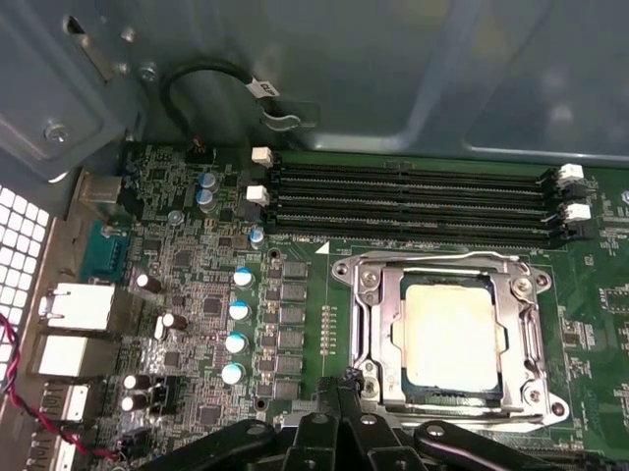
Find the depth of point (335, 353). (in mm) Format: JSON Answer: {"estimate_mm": 172}
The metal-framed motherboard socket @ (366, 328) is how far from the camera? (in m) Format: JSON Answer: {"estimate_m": 0.17}
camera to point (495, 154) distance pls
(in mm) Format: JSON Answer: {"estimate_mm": 198}
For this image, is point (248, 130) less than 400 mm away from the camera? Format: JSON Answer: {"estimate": true}
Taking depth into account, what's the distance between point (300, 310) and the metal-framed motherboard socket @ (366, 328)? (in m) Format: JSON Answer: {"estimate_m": 0.03}
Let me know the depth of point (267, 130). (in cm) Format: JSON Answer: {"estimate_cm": 19}
